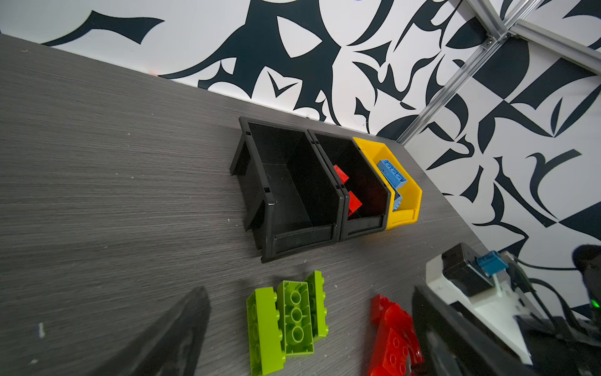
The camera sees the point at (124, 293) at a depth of 18.6 cm.
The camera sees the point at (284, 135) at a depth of 34.8 cm.
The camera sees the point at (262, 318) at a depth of 19.5 cm.
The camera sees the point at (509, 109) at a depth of 67.9 cm.
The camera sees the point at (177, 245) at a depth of 22.9 cm.
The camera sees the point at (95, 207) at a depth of 21.5 cm.
